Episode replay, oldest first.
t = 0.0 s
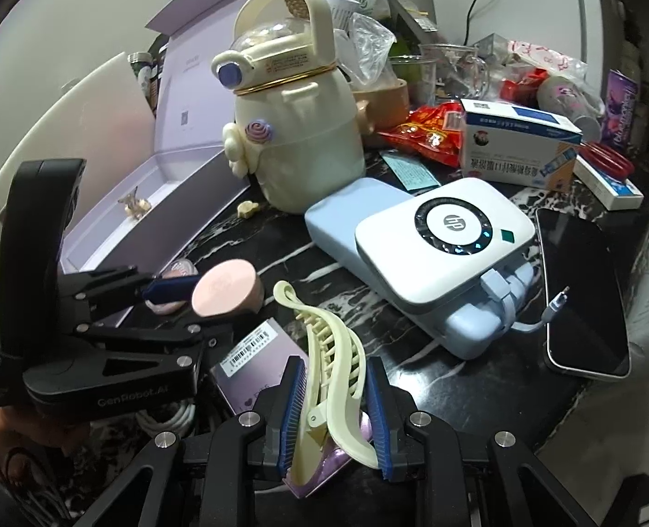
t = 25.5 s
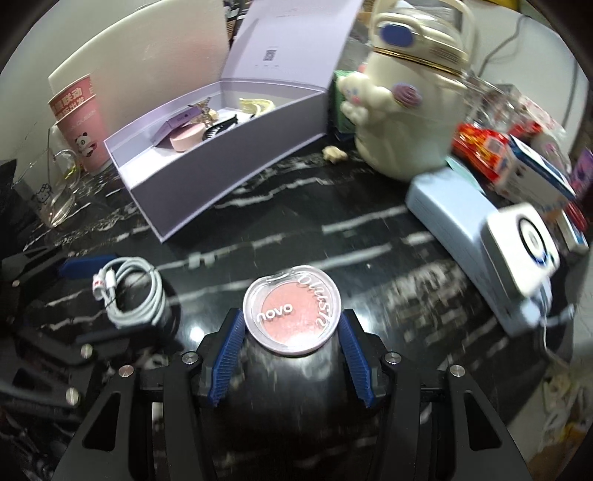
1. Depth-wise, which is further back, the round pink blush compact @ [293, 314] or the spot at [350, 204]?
The spot at [350, 204].
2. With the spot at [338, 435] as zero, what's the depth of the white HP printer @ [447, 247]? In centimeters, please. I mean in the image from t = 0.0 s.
4.6 centimeters.
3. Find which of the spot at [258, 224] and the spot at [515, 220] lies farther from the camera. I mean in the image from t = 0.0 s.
The spot at [258, 224].
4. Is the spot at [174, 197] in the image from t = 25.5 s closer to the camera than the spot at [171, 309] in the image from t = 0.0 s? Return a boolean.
True
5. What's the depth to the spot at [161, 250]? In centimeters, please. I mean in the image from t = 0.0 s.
24.3 centimeters.
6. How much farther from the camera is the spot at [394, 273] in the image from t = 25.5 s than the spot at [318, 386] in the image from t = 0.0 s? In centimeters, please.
3.8 centimeters.
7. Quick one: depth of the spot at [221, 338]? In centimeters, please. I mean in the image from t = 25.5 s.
9.1 centimeters.
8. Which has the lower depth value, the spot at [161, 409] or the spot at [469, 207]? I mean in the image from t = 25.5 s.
The spot at [161, 409].
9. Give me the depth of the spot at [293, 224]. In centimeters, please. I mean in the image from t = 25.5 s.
17.2 centimeters.
